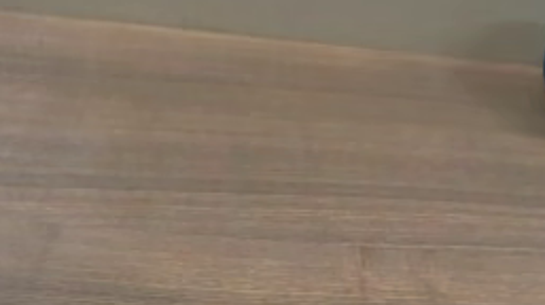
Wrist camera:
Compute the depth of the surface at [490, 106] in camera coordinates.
About 563 millimeters

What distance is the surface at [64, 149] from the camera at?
About 449 millimeters

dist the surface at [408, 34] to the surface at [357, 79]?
About 90 millimeters

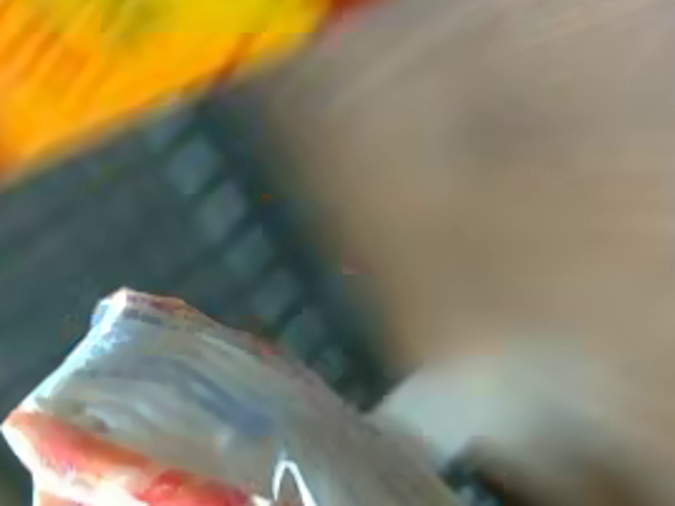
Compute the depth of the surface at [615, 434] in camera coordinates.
About 300 millimeters

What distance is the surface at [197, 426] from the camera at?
About 105 millimeters

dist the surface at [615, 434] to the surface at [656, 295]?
About 104 millimeters

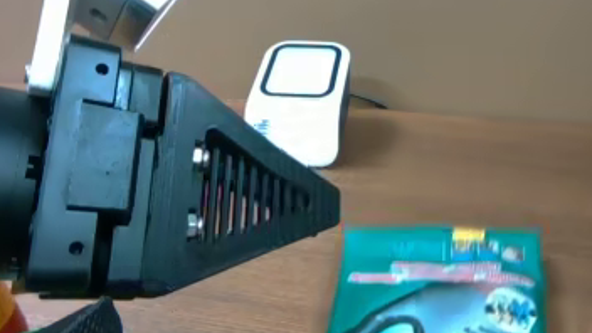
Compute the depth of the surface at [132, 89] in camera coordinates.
About 163 millimeters

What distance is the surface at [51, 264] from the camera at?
About 142 millimeters

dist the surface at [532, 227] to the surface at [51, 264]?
About 369 millimeters

